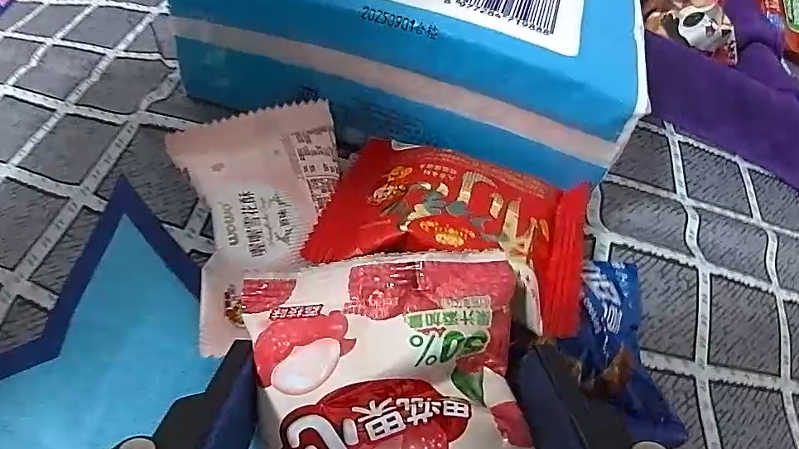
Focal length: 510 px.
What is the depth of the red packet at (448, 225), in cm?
14.0
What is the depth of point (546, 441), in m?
0.091
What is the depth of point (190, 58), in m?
0.167
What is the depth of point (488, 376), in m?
0.106
